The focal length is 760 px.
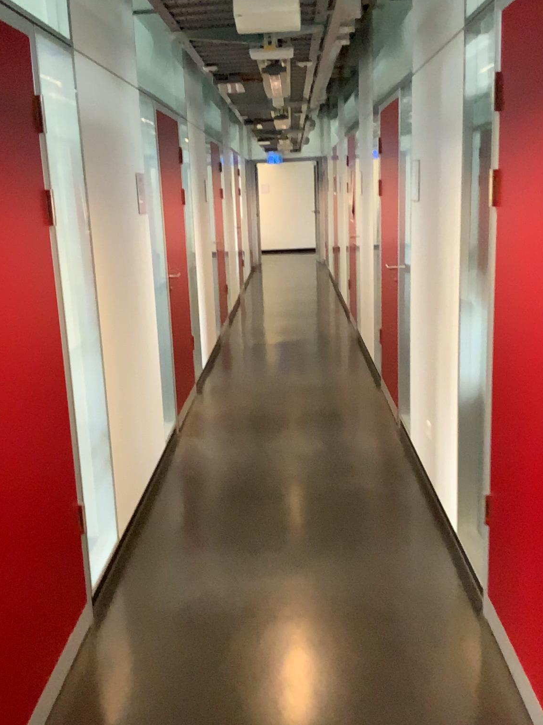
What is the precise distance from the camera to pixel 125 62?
3744 mm

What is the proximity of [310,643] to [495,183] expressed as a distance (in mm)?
1709

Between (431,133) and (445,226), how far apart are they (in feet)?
1.46

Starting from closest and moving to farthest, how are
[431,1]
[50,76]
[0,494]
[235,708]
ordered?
1. [0,494]
2. [235,708]
3. [50,76]
4. [431,1]

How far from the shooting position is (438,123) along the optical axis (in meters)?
3.28

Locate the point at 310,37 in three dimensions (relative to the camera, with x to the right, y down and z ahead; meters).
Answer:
(0.18, -1.54, 3.56)

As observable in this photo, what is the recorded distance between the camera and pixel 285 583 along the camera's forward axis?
10.3ft

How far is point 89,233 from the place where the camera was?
3.19 m

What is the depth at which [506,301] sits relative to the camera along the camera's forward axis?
2355 mm

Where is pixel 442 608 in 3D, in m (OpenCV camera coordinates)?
(0.65, 0.94, 2.92)

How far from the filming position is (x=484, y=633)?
8.89 ft

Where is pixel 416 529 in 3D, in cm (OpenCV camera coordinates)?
(69, 79, 359)

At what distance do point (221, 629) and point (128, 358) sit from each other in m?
1.37

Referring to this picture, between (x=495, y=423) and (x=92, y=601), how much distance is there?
1693mm

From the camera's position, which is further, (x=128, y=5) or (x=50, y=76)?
(x=128, y=5)

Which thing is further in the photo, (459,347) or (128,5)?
(128,5)

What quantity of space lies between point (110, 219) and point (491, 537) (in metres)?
2.11

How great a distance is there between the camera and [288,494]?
159 inches

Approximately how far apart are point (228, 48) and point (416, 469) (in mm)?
2515

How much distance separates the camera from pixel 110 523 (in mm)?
3348

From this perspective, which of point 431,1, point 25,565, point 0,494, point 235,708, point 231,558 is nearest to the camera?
point 0,494

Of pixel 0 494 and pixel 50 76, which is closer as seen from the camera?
pixel 0 494

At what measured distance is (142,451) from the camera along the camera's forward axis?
405cm
